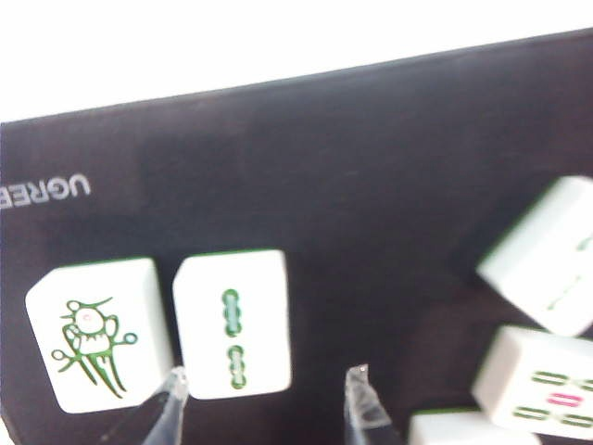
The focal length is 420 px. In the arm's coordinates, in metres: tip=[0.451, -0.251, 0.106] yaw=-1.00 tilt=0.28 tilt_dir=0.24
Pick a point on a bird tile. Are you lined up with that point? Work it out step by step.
Bird tile: at (97, 328)
Going straight down, the gripper lands at: (264, 318)
Offset right in the image ≈ -0.049 m
Offset up in the image ≈ -0.003 m
Image right, in the arm's axes = (cos(yaw), sin(yaw)) = (cos(-1.00), sin(-1.00)) = (0.540, -0.841)
Image up, in the arm's axes = (-sin(yaw), cos(yaw)) = (0.841, 0.540)
Move = offset right × image right + offset up × image up = -0.049 × (0.540, -0.841) + (-0.003) × (0.841, 0.540) = (-0.029, 0.040) m
New position = tip + move = (0.451, -0.251) + (-0.029, 0.040) = (0.422, -0.211) m
Length of the move = √((-0.029)² + 0.040²) = 0.049 m
Lined up (within 0.02 m)? 0.049 ≥ 0.02, so no
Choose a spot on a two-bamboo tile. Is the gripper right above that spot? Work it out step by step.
Two-bamboo tile: at (233, 320)
Going straight down, the gripper lands at: (264, 318)
Offset right in the image ≈ -0.010 m
Offset up in the image ≈ -0.001 m
Image right, in the arm's axes = (cos(yaw), sin(yaw)) = (cos(-1.00), sin(-1.00)) = (0.540, -0.841)
Image up, in the arm's axes = (-sin(yaw), cos(yaw)) = (0.841, 0.540)
Move = offset right × image right + offset up × image up = -0.010 × (0.540, -0.841) + (-0.001) × (0.841, 0.540) = (-0.006, 0.008) m
New position = tip + move = (0.451, -0.251) + (-0.006, 0.008) = (0.445, -0.243) m
Length of the move = √((-0.006)² + 0.008²) = 0.010 m
Lined up (within 0.02 m)? 0.010 < 0.02, so yes
